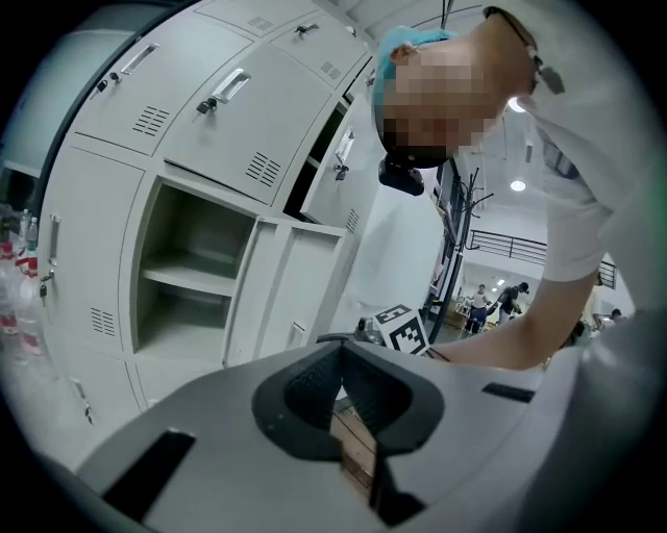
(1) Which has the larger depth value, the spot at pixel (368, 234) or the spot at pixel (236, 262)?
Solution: the spot at pixel (236, 262)
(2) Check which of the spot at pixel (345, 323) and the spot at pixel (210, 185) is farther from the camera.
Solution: the spot at pixel (345, 323)
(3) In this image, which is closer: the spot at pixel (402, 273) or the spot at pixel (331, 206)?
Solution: the spot at pixel (331, 206)
